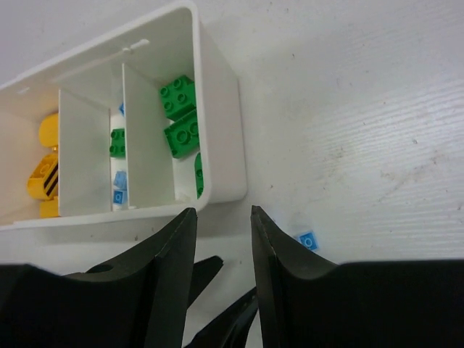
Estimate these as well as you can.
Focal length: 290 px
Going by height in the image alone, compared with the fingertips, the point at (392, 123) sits higher.
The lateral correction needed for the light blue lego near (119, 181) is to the left.
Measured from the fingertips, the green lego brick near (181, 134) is 15.0 centimetres away.
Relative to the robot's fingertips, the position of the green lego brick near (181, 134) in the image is higher.
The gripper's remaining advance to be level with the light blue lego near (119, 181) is 11.1 centimetres.
